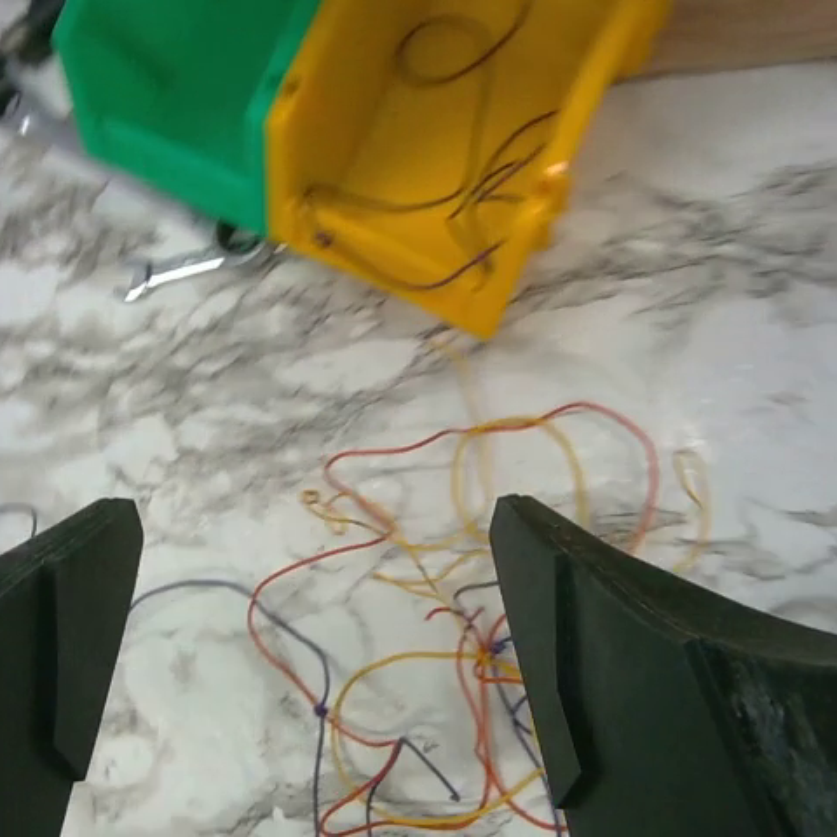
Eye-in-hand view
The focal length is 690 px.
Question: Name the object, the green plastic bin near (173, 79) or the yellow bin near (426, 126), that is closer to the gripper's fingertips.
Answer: the yellow bin

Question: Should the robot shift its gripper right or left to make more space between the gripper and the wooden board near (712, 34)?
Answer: left

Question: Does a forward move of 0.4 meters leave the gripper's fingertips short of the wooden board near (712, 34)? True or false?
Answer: false

